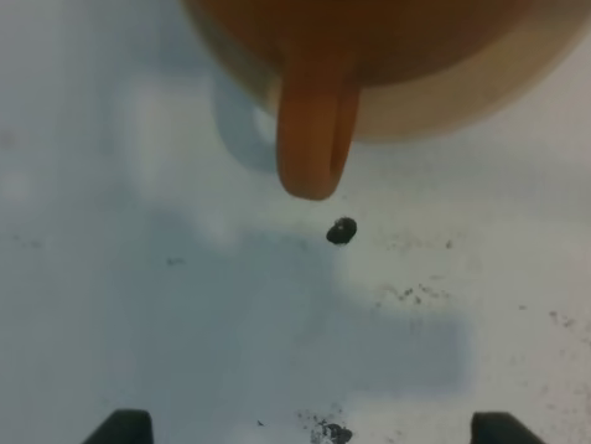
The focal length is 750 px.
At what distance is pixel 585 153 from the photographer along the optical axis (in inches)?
7.17

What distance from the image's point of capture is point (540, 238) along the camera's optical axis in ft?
0.616

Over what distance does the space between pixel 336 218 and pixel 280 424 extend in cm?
6.2

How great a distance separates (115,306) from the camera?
217mm

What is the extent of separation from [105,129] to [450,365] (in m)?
0.112

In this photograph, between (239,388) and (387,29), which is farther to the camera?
(239,388)

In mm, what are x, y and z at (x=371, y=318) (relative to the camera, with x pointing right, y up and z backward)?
(20, -26, -201)

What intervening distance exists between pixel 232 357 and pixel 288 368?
16 millimetres

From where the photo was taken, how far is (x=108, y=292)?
216mm

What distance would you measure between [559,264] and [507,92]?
4.4 centimetres

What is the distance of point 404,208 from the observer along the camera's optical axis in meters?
0.194

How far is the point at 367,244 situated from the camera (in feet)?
0.648

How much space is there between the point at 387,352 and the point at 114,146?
0.093 m

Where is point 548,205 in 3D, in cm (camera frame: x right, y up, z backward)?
(6.2, 0.4, -18.6)

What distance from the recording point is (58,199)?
0.214 metres

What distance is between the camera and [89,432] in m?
0.226

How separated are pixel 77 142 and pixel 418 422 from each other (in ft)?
0.396

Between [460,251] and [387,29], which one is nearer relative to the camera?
[387,29]

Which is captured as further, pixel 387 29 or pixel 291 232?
pixel 291 232

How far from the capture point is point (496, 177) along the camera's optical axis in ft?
0.615

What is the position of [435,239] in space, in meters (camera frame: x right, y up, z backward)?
(0.036, -0.005, -0.193)
